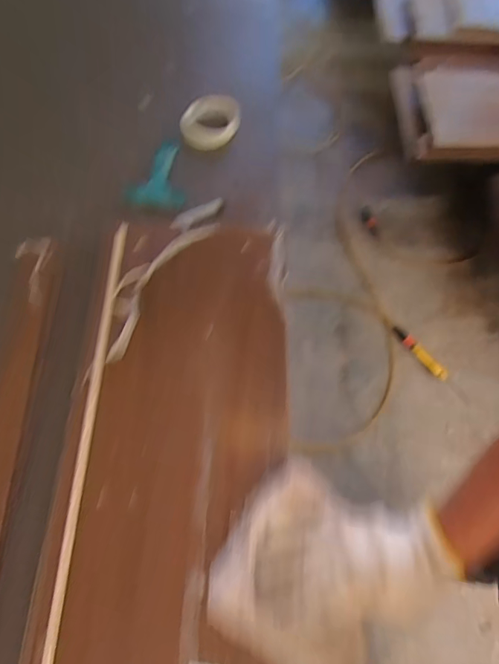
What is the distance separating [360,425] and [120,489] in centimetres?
87.3

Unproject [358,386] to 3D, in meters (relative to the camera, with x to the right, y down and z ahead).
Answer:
(0.312, 0.157, 1.290)

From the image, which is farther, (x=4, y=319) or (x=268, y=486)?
(x=4, y=319)

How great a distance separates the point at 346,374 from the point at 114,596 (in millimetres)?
958

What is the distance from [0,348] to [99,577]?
1.271 feet

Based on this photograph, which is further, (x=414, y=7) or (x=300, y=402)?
(x=414, y=7)

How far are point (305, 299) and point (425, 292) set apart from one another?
374 millimetres

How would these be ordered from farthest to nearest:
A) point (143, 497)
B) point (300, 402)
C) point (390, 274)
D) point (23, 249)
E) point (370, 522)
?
1. point (390, 274)
2. point (300, 402)
3. point (23, 249)
4. point (143, 497)
5. point (370, 522)

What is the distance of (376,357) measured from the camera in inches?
52.13

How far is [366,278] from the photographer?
4.566ft

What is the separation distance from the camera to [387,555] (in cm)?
42.2

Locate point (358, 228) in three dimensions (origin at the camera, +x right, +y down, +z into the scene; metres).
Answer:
(0.358, -0.340, 1.468)

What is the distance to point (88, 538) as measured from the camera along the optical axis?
1.517ft

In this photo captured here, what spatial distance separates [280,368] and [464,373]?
0.871 m

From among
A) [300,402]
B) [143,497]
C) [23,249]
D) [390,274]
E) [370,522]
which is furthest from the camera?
[390,274]

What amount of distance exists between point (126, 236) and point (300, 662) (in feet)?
1.698

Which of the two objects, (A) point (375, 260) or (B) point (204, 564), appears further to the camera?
(A) point (375, 260)

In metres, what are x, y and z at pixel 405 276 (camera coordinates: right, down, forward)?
(0.486, -0.173, 1.395)

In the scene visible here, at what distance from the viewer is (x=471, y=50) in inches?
54.24

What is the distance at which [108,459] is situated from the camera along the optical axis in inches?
19.39

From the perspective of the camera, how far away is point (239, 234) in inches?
23.88

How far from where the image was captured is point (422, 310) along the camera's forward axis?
1.371 meters

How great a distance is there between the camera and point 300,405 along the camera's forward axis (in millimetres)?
1247
